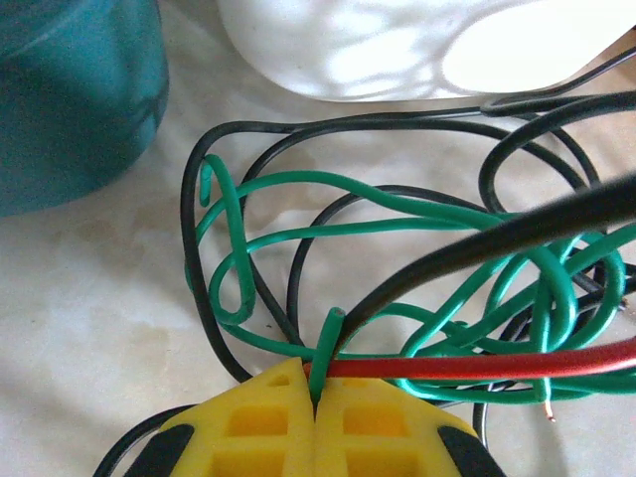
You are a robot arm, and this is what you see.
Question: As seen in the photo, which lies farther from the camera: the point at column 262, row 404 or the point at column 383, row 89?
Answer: The point at column 383, row 89.

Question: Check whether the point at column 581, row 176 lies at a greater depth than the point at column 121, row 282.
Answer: Yes.

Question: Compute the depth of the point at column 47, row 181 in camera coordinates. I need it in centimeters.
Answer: 9.6 cm.

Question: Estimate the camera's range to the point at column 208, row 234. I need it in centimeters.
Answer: 12.0 cm.

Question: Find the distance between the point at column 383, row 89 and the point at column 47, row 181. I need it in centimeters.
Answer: 9.9 cm.

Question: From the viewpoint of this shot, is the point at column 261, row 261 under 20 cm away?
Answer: Yes.

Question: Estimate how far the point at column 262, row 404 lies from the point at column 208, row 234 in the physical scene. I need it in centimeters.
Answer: 6.2 cm.

